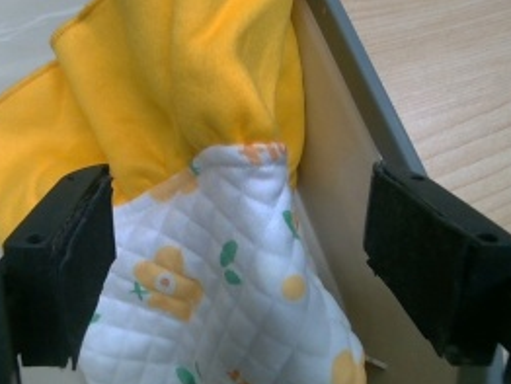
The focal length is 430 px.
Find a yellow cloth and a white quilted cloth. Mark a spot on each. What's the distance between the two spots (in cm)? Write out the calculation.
Yellow cloth: at (170, 82), depth ≈ 12.6 cm
White quilted cloth: at (221, 320), depth ≈ 13.7 cm
Offset in the image plane ≈ 7.6 cm
Depth offset = 13.7 - 12.6 = 1.1 cm
Distance = √(offset in the image plane² + depth offset²) = √(7.6² + 1.1²) = 7.7 cm
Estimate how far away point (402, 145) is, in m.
0.125
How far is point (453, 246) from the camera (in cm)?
7.2
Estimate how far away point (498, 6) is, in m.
0.243
